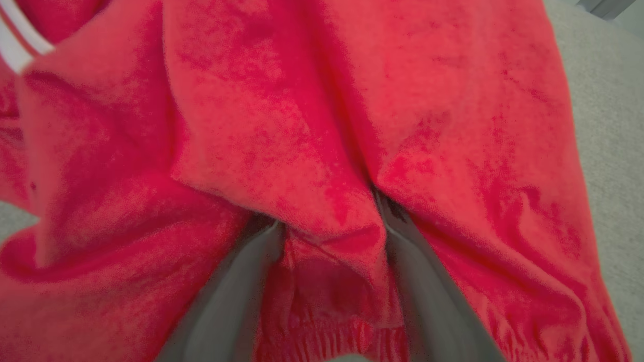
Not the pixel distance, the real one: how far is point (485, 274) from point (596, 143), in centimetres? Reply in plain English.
I get 11.2 cm.
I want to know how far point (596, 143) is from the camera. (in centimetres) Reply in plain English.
It's about 13.3 cm away.
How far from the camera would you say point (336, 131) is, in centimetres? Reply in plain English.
The camera is 9.4 cm from point (336, 131).
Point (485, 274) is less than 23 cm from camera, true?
yes
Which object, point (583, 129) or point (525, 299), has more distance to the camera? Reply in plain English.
Point (583, 129) is deeper.
